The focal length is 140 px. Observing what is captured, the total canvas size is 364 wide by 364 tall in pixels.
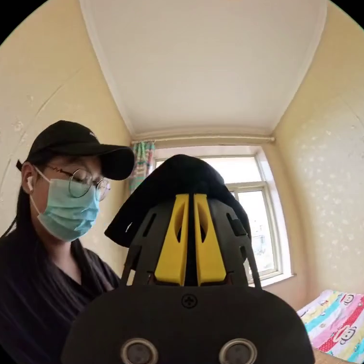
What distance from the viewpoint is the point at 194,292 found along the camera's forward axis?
4.3cm

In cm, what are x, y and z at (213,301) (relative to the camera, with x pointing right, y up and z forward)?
(1.2, -4.5, 3.9)

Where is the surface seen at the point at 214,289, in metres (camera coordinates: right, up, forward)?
(0.013, -0.043, 0.043)

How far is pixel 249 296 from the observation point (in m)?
0.038

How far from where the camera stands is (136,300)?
39mm

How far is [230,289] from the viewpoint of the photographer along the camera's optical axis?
4.2 centimetres

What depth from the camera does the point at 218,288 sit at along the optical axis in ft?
0.142

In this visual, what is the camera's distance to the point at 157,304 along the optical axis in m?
0.038

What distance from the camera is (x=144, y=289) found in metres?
0.044

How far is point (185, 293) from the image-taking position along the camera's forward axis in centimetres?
4.2

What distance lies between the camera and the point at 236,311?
33mm
